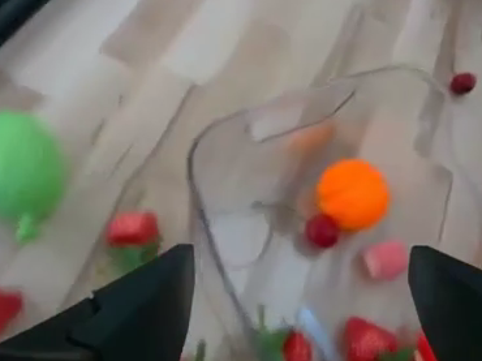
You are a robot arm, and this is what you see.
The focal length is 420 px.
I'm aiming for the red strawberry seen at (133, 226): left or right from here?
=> left
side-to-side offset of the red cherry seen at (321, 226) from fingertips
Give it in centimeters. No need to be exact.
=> right: 3 centimeters
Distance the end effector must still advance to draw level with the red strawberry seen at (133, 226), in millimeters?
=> 127 millimeters
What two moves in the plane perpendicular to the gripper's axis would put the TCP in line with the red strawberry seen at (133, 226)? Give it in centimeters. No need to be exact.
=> left: 9 centimeters, down: 5 centimeters
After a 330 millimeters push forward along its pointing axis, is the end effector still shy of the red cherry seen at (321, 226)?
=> nope
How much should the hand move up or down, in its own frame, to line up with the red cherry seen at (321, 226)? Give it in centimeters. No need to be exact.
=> down: 7 centimeters
